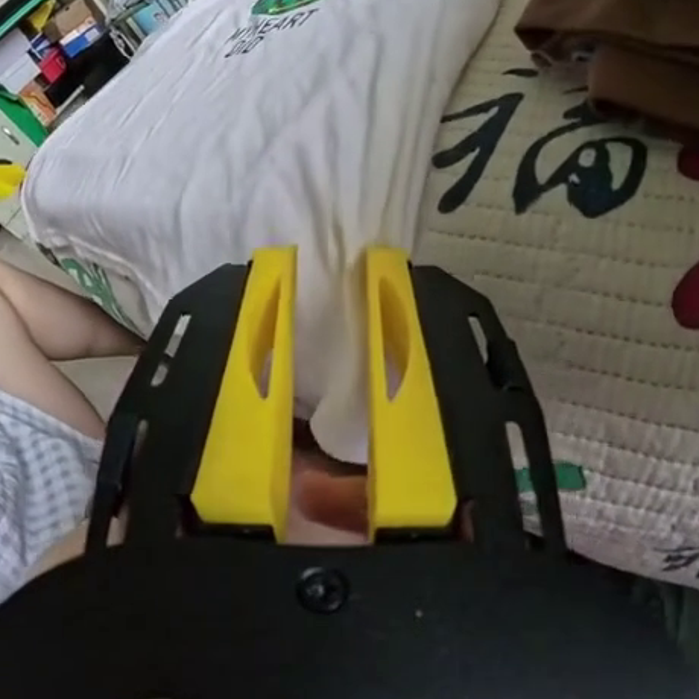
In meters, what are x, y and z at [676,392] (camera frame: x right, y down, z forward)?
(0.108, 0.020, 0.121)

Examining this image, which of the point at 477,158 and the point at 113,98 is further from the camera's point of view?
the point at 113,98

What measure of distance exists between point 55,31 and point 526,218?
261.8 centimetres

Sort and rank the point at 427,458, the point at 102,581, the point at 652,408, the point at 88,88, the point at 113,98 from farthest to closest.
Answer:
the point at 88,88 → the point at 113,98 → the point at 652,408 → the point at 427,458 → the point at 102,581

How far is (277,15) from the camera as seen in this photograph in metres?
0.33

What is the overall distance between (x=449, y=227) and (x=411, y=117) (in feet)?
0.21

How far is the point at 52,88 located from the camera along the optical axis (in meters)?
1.75

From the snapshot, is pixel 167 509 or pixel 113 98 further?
pixel 113 98

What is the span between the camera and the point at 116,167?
0.33 meters

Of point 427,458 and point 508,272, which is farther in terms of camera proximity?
point 508,272

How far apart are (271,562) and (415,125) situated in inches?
7.79

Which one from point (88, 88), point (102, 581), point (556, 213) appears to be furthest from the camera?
point (88, 88)

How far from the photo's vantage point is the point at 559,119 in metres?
0.17

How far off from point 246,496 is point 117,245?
308 millimetres

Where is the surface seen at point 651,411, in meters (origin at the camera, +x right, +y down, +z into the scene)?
(0.100, 0.025, 0.125)

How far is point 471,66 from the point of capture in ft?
0.69

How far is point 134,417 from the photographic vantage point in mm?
74

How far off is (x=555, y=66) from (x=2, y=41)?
8.718ft

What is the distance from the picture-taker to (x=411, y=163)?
185 millimetres

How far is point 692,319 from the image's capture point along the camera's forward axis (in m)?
0.12

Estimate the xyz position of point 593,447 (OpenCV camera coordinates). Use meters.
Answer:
(0.083, 0.037, 0.136)

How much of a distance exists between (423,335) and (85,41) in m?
2.56

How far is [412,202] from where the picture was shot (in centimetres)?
18.3
